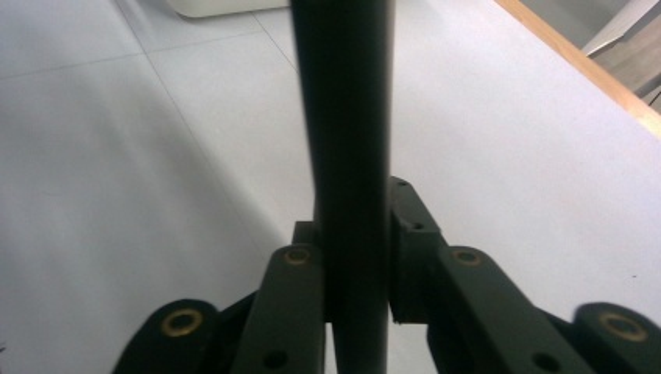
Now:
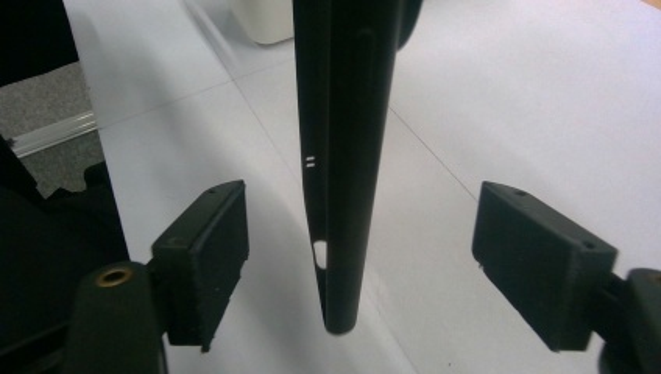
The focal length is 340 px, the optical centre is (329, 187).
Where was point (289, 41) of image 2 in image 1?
[222, 17]
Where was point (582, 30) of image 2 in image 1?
[498, 58]
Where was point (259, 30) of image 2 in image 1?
[183, 0]
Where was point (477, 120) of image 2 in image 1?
[410, 132]
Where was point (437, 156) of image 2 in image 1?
hidden
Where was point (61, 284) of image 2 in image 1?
out of view
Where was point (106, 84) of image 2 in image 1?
out of view
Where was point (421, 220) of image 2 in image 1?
hidden
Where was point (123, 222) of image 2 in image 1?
out of view
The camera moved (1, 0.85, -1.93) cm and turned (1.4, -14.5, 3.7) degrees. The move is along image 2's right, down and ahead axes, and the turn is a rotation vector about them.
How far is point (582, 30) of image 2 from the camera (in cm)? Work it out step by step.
Match in image 1: (498, 58)
Lens distortion: small
Corrected for the turn = (498, 58) rotated by (-1.4, 14.5, -3.7) degrees = (610, 30)
Shift in x = 610 - 582 = 28 px
Pixels from centre = 610 - 329 = 281 px
Depth = (focal length * move right - pixels from centre * move ahead) / shift = (340 * 1 - 281 * (-1.93)) / 28 = (340 - (-542.33)) / 28 = 882.33 / 28 = 31.5 cm
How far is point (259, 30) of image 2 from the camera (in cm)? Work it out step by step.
Match in image 1: (183, 0)
Lens distortion: small
Corrected for the turn = (183, 0) rotated by (-1.4, 14.5, -3.7) degrees = (268, 30)
Shift in x = 268 - 259 = 9 px, too small to triangulate
Estimated depth ~ 28.7 cm
